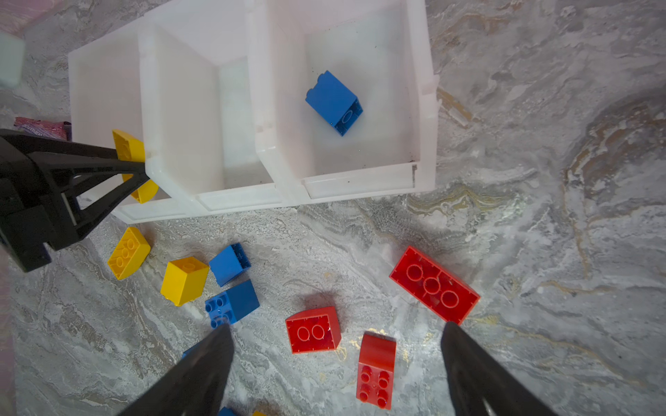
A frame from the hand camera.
Q1. Where should a robot be, right or left of the red lego at (442, 292), to pull it away from the side edge of the picture it's nearest?
A1. left

Q2. Would pushing the blue lego at (334, 101) to the left, as seen from the camera, move it toward the blue brick at (230, 263)?
A2. yes

Q3. To measure how far the red lego at (442, 292) is from the gripper, holding the tape's zero end at the red lego at (442, 292), which way would the tape run as seen from the camera, left or right?
A3. left

Q4. Trimming the image from the bottom edge upward, which of the blue lego at (334, 101) or the blue brick at (230, 263) stays visible longer?
A4. the blue lego

Q5. With columns numbered from the left edge, is the column shift that would bring the blue brick at (230, 263) to the centre negative or positive?
A5. positive

